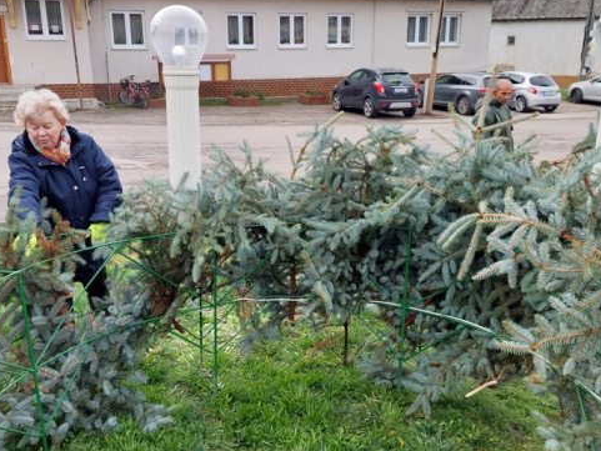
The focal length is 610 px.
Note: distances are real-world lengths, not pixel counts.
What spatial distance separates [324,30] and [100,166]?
21.3 metres

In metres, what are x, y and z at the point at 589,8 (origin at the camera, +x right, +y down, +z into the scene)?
(13.38, -10.07, 28.16)

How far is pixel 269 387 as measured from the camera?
3.58 m

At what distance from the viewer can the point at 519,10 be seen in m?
33.4

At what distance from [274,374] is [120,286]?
3.62ft

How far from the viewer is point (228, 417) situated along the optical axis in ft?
10.9

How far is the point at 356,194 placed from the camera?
3.30 m

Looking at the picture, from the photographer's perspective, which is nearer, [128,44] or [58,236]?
[58,236]

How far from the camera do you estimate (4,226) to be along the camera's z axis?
285 centimetres

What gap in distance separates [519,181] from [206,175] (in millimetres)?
1584

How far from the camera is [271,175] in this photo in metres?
3.31

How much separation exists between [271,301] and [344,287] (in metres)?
0.44

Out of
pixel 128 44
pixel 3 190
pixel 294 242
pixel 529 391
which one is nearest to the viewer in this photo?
pixel 294 242

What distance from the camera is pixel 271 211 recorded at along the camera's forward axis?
10.6ft

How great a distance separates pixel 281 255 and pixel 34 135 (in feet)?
4.94

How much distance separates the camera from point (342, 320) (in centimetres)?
355

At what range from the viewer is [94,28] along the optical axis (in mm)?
20838

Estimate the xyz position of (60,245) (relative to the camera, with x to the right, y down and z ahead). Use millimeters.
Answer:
(-1138, 95, 2929)

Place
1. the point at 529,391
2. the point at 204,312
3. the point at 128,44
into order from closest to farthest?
the point at 529,391 → the point at 204,312 → the point at 128,44

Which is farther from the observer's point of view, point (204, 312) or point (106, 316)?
point (204, 312)

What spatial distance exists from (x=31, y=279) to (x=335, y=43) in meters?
22.5

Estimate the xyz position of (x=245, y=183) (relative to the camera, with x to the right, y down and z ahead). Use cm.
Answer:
(-29, -22, 322)

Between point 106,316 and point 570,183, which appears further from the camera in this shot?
point 106,316
